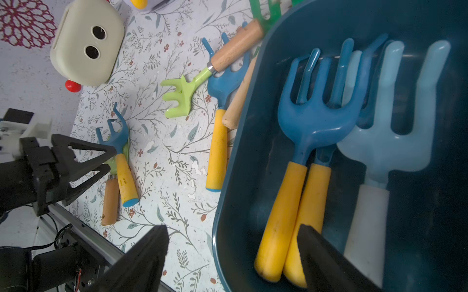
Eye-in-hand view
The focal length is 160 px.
Q: Is the dark teal storage box at [426, 248] at a distance of less than 300 millimetres from the tips of the gripper fingers? Answer in JSON.
A: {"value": true}
